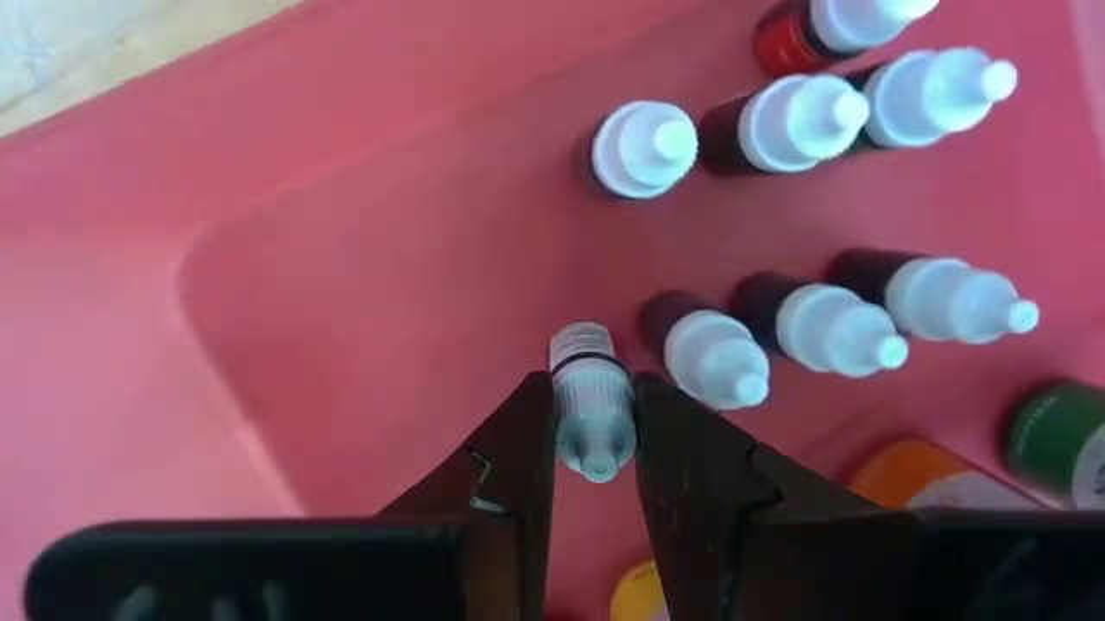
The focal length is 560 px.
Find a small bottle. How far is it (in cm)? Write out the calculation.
Position in the image: (807, 318)
Edges: (801, 362), (838, 288)
Apparent span = sqrt((838 - 801)^2 + (362 - 288)^2) = 83 px
Actual span ≈ 1.7 cm
Distance from the camera = focal length * actual span / apparent span = 560 * 1.7 / 83 = 11.5 cm
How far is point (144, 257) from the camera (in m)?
0.131
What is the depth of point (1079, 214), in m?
0.152
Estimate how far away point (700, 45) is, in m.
0.134
